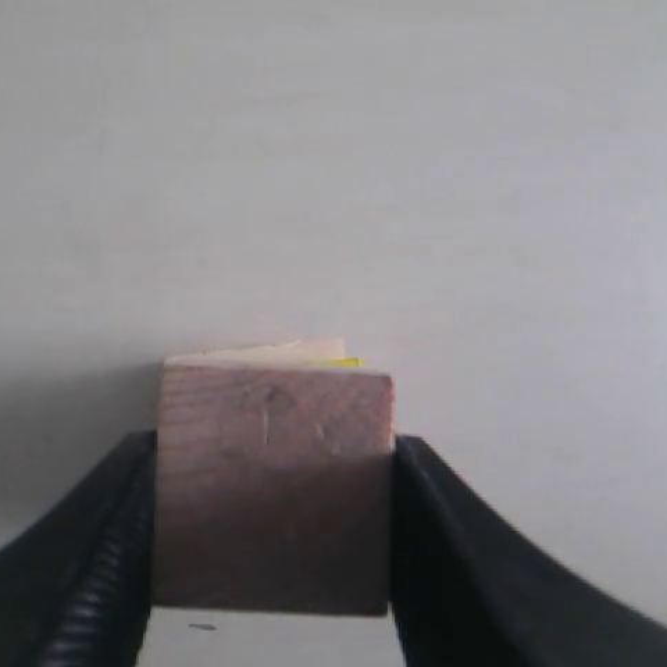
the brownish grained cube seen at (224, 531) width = 0.037 metres
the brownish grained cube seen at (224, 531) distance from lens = 0.084 metres
